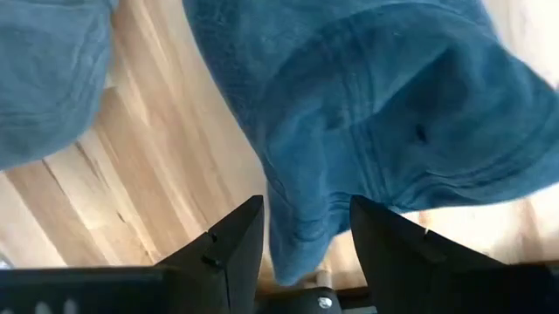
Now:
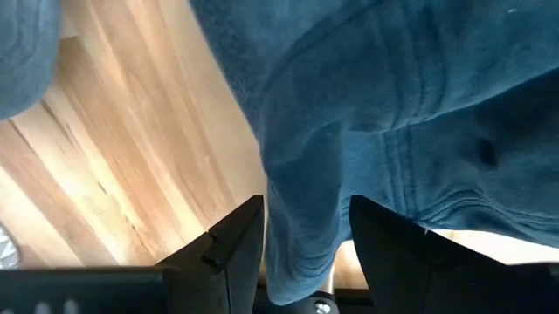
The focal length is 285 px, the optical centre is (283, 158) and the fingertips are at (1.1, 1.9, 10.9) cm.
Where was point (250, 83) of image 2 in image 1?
[253, 103]
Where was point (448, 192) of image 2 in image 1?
[409, 178]
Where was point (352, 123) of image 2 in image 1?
[327, 122]
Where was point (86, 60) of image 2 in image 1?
[118, 105]
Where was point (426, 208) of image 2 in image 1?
[395, 193]
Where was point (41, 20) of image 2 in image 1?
[93, 75]
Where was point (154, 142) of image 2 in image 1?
[170, 168]
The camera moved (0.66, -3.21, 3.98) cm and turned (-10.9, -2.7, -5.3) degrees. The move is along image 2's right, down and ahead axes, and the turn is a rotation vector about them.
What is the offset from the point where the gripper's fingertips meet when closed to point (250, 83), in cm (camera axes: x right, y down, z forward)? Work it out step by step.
Match in image 1: (253, 103)
Lens distortion: small
With the camera's turn undone = (253, 103) rotated by (10.9, 2.7, 5.3) degrees = (273, 42)
Parallax in y = 42 - 83 = -41 px
Pixels from centre = 42 - 158 = -116 px
Depth = (focal length × move down - pixels from centre × move ahead) / parallax = (285 × (-3.21) - (-116) × 3.98) / (-41) = (-914.85 - (-461.68)) / (-41) = -453.17 / (-41) = 11.1 cm
Right of the camera = (x - centre x) × depth / focal length = (250 - 283) × 11.1 / 285 = -1.3 cm
Down from the camera = (y - centre y) × depth / focal length = (83 - 158) × 11.1 / 285 = -2.9 cm
Offset = (right, down, depth) - fingertips = (-1.3, -2.9, 11.1) - (1.1, 1.9, 10.9) = (-2.4, -4.8, 0.2) cm
Is that point where the fingertips would close? no
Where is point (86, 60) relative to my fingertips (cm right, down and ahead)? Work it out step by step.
Match in image 1: (118, 105)
Lens distortion: small
With the camera's turn undone = (118, 105) rotated by (10.9, 2.7, 5.3) degrees = (134, 33)
Parallax in x = 134 - 86 = 48 px
Pixels from centre = 134 - 283 = -149 px
Depth = (focal length × move right - pixels from centre × move ahead) / parallax = (285 × 0.66 - (-149) × 3.98) / 48 = (188.1 - (-593.02)) / 48 = 781.12 / 48 = 16.3 cm
Right of the camera ≈ -11.5 cm
Down from the camera ≈ -5.7 cm
Offset = (right, down, depth) - fingertips = (-11.5, -5.7, 16.3) - (1.1, 1.9, 10.9) = (-12.6, -7.6, 5.4) cm
Is that point where the fingertips would close? no
